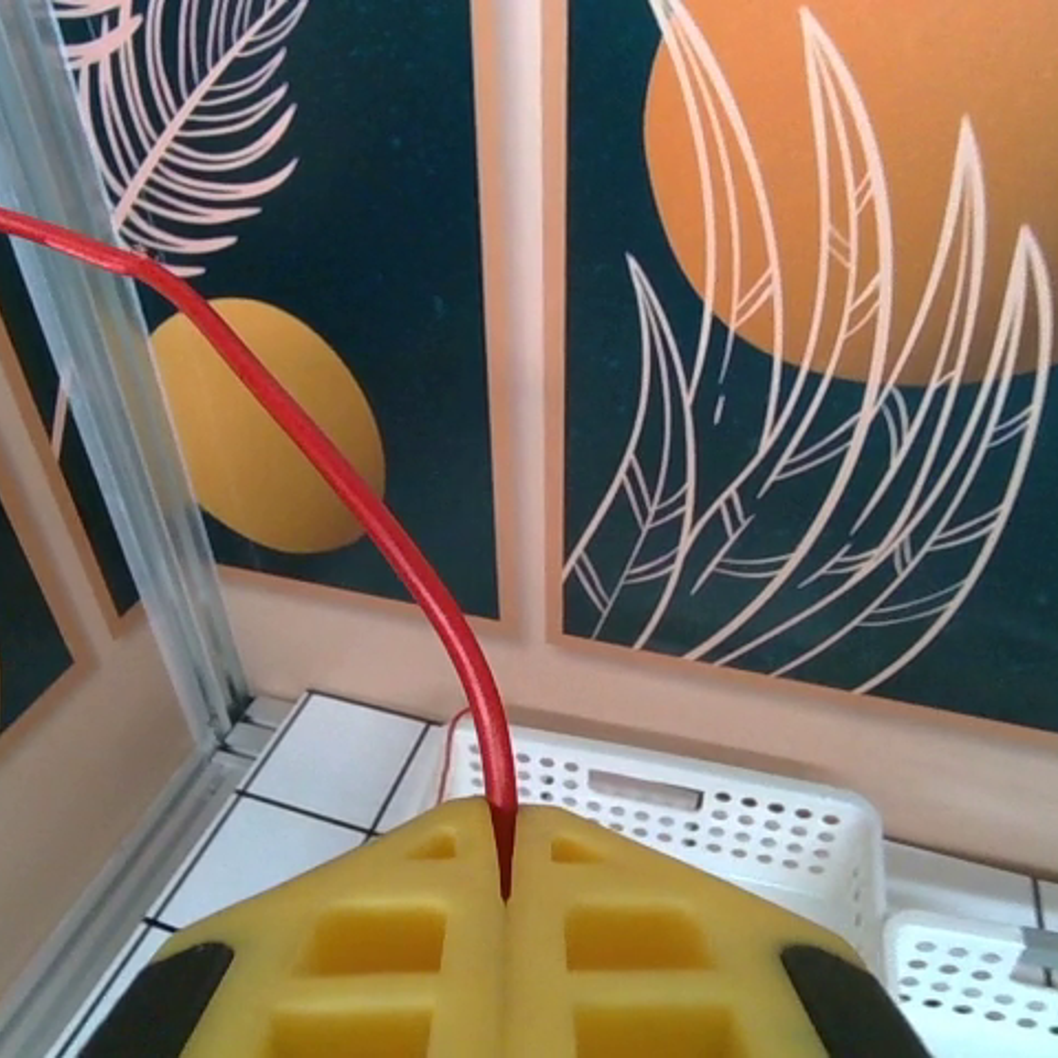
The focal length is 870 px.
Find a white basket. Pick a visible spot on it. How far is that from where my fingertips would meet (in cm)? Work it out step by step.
Where the fingertips would meet: at (500, 851), depth ≈ 9.4 cm
White basket: at (796, 843), depth ≈ 50.2 cm
Forward = object depth − fingertip depth = 50.2 − 9.4 = 40.8 cm
Right of the fingertips ≈ 17.8 cm
Down from the fingertips ≈ 14.5 cm
Straight-line distance = √(forward² + right² + down²) = √(40.8² + 17.8² + 14.5²) = 46.8 cm
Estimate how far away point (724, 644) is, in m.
0.512
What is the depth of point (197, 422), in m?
0.550
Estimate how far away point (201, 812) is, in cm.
60.6
